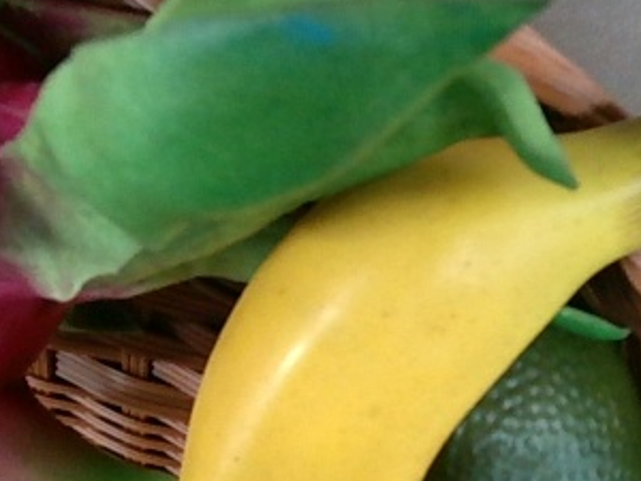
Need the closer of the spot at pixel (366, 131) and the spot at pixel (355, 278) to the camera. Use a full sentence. Between the spot at pixel (366, 131) and the spot at pixel (355, 278), the one more in the foreground is the spot at pixel (366, 131).
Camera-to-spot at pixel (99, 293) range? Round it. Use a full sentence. The z-distance from the camera to the spot at pixel (99, 293) is 13 centimetres.
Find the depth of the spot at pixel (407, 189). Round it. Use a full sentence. In camera coordinates, the spot at pixel (407, 189) has a depth of 12 centimetres.
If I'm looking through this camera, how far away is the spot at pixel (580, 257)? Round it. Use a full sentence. The distance between the lens and the spot at pixel (580, 257) is 11 centimetres.
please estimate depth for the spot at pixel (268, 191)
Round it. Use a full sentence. Relative to the camera, the spot at pixel (268, 191) sits at a depth of 10 centimetres.
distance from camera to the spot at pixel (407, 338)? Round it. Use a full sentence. The camera depth at the spot at pixel (407, 338) is 11 centimetres.
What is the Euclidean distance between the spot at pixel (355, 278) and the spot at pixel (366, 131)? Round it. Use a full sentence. A straight line from the spot at pixel (355, 278) to the spot at pixel (366, 131) would be 3 centimetres long.
